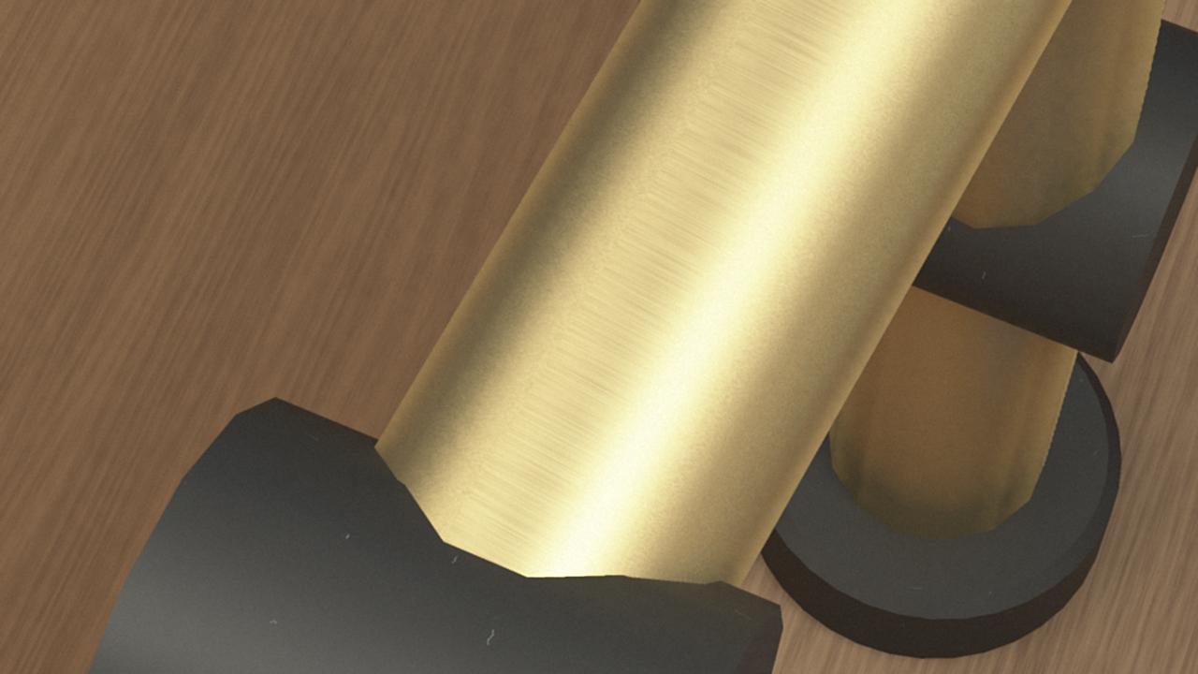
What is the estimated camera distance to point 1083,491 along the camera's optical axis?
2.854 ft

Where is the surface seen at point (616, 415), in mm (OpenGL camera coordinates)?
(2, -11, -467)

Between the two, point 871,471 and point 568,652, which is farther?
point 871,471

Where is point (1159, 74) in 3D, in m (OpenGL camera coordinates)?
(0.118, 0.055, -0.706)

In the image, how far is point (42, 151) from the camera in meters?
1.99

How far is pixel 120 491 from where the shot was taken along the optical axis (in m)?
1.89

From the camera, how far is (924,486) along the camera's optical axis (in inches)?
32.95

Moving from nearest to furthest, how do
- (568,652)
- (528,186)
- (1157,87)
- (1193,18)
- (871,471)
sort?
(568,652) → (1157,87) → (871,471) → (1193,18) → (528,186)

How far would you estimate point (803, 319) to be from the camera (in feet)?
1.57

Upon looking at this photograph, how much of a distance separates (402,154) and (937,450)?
1199 millimetres

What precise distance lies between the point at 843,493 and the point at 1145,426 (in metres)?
0.10

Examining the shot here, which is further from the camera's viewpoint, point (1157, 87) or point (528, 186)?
point (528, 186)

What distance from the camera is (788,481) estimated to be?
48.7 centimetres

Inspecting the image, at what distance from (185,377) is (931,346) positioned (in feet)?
3.91

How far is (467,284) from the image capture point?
195.3 cm

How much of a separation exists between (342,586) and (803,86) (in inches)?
3.83

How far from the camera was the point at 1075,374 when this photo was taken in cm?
88.6

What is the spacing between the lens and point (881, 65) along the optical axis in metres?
0.48

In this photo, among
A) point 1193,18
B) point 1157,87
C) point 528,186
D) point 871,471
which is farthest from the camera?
point 528,186

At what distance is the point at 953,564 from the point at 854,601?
0.03 meters

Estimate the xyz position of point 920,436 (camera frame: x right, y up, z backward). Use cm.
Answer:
(7.8, -2.4, -81.3)

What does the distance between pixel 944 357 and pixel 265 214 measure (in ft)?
4.04

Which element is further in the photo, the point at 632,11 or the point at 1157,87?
the point at 632,11
